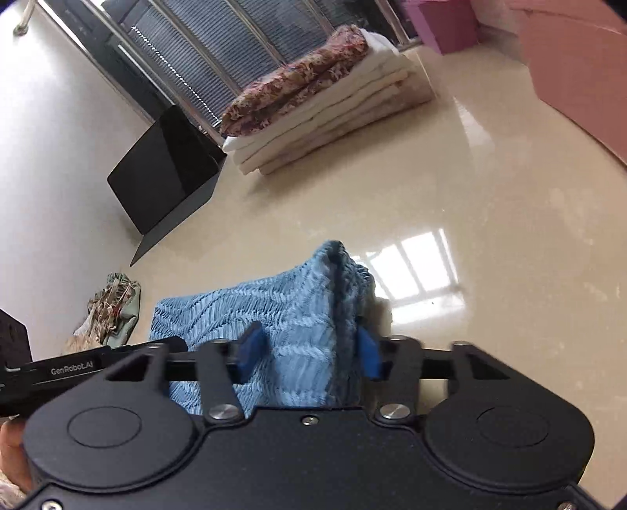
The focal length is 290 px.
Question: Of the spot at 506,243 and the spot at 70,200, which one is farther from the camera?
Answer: spot at 70,200

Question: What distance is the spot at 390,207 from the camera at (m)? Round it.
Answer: 0.22

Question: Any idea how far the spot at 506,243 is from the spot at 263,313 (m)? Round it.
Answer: 0.15

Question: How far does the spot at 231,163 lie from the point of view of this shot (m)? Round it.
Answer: 0.57

